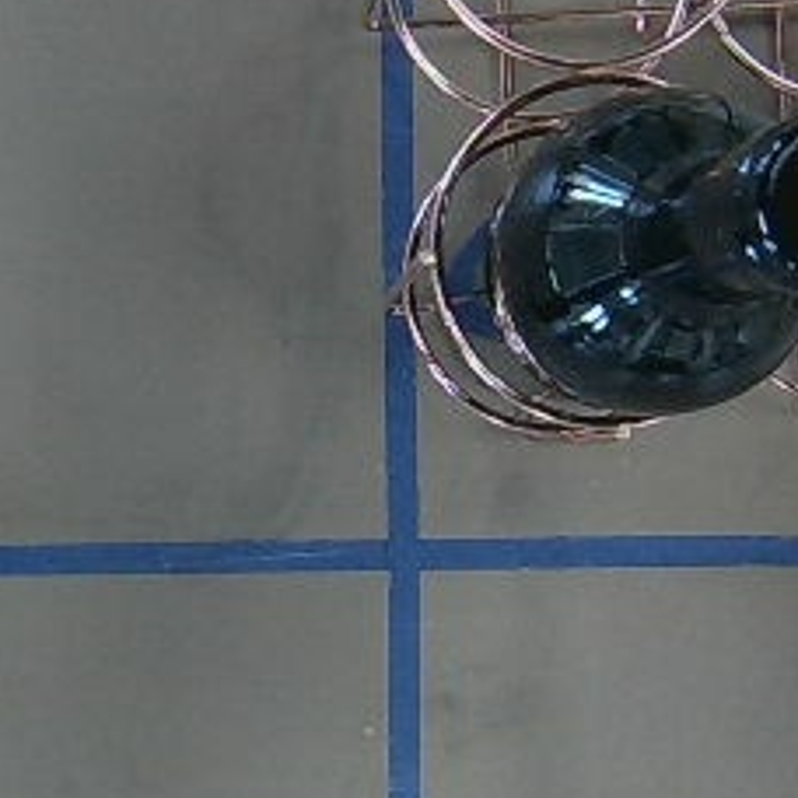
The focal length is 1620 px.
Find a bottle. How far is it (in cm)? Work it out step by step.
Location: (663, 243)
Endpoints: (573, 121), (797, 337)
Apparent size = sqrt((797 - 573)**2 + (337 - 121)**2) = 311 px
True size ~ 6.7 cm
Distance from the camera = focal length * true size / apparent size = 1620 * 6.7 / 311 = 34.9 cm
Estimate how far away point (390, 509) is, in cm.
51.3
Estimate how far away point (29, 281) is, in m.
0.510
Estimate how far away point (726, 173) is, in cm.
27.1
